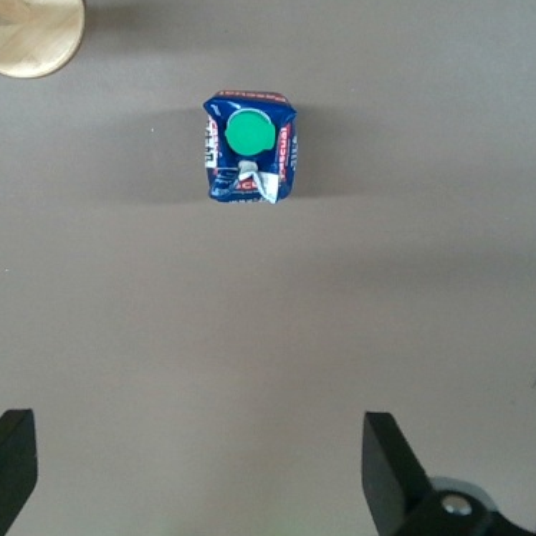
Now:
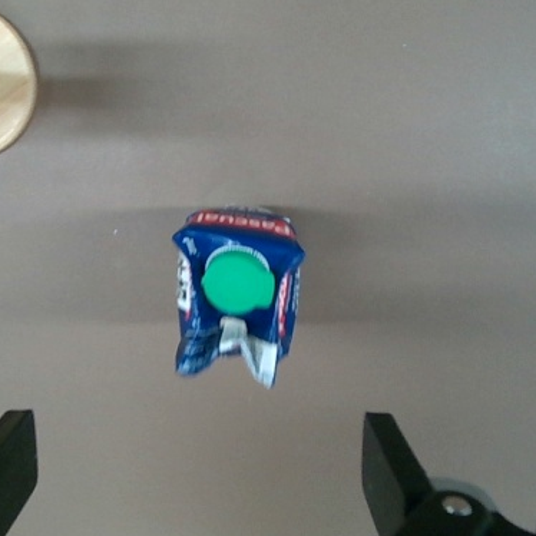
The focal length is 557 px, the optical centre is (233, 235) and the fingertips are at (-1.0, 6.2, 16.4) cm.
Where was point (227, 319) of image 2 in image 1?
[243, 161]
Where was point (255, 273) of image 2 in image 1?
[262, 125]
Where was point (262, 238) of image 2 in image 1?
[266, 103]
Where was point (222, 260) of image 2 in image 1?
[238, 118]
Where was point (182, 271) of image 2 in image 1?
[209, 138]
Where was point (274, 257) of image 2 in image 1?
[274, 114]
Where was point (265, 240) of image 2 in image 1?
[268, 104]
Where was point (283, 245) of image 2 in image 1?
[280, 107]
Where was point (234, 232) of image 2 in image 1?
[246, 100]
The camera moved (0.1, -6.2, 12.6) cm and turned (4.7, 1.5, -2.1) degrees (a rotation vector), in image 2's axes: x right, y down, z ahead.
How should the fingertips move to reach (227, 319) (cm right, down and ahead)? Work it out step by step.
Match in image 1: (243, 161)
Lens distortion: small
Without the rotation = (243, 161) rotated by (-4.7, -1.5, 2.1) degrees = (230, 207)
Shift in y = 207 - 319 = -112 px
Pixels from centre = 207 - 235 = -28 px
Depth = (focal length · move down - pixels from centre · move ahead) / shift = (557 · (-6.2) - (-28) · 12.6) / (-112) = (-3453.4 - (-352.8)) / (-112) = -3100.6 / (-112) = 27.7 cm
Right of the camera = (x - centre x) · depth / focal length = (227 - 233) · 27.7 / 557 = -0.3 cm
Down from the camera = (y - centre y) · depth / focal length = (319 - 235) · 27.7 / 557 = 4.2 cm
Offset = (right, down, depth) - fingertips = (-0.3, 4.2, 27.7) - (-1.0, 6.2, 16.4) = (0.7, -2.0, 11.3) cm
Between the fingers? no
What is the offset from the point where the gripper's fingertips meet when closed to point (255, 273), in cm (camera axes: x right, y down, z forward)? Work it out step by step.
Match in image 1: (262, 125)
Lens distortion: small
Without the rotation = (262, 125) rotated by (-4.7, -1.5, 2.1) degrees = (250, 173)
Shift in y = 173 - 273 = -100 px
Pixels from centre = 173 - 235 = -62 px
Depth = (focal length · move down - pixels from centre · move ahead) / shift = (557 · (-6.2) - (-62) · 12.6) / (-100) = (-3453.4 - (-781.2)) / (-100) = -2672.2 / (-100) = 26.7 cm
Right of the camera = (x - centre x) · depth / focal length = (255 - 233) · 26.7 / 557 = 1.1 cm
Down from the camera = (y - centre y) · depth / focal length = (273 - 235) · 26.7 / 557 = 1.8 cm
Offset = (right, down, depth) - fingertips = (1.1, 1.8, 26.7) - (-1.0, 6.2, 16.4) = (2.1, -4.4, 10.3) cm
Between the fingers? no
